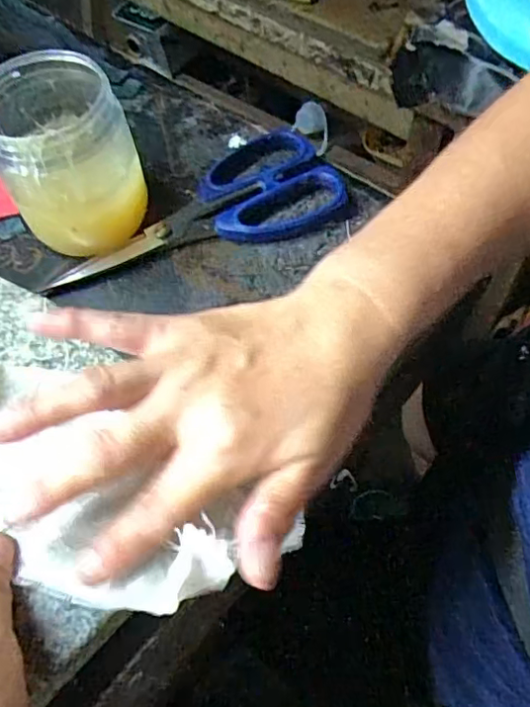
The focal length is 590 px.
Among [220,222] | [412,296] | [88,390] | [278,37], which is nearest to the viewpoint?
[88,390]

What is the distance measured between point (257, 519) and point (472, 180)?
0.18 meters

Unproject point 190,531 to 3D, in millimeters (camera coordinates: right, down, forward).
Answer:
(-29, 69, 222)

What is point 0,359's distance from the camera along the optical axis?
11.79 inches

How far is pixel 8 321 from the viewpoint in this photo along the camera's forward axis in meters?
0.31

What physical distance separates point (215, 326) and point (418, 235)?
9.8cm

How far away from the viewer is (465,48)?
604mm

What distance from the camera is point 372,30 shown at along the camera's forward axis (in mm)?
929

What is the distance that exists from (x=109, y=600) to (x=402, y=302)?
17.1 centimetres

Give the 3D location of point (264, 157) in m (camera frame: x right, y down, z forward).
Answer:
(0.000, -0.127, 0.390)

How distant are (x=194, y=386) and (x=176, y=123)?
0.850ft

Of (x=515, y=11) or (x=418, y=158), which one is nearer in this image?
(x=515, y=11)

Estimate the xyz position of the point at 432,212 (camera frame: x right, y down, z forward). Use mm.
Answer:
(75, -63, 267)

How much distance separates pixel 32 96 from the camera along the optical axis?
1.101 feet

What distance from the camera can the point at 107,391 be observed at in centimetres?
22.4

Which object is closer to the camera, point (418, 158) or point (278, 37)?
point (418, 158)

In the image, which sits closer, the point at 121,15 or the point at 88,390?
the point at 88,390

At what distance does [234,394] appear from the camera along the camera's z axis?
0.22m

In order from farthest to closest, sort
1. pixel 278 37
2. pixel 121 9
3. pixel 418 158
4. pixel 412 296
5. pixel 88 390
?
pixel 121 9
pixel 278 37
pixel 418 158
pixel 412 296
pixel 88 390

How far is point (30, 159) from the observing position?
0.29 meters

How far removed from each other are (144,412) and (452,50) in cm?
55.9

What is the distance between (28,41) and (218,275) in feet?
0.80

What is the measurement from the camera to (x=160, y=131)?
1.359ft
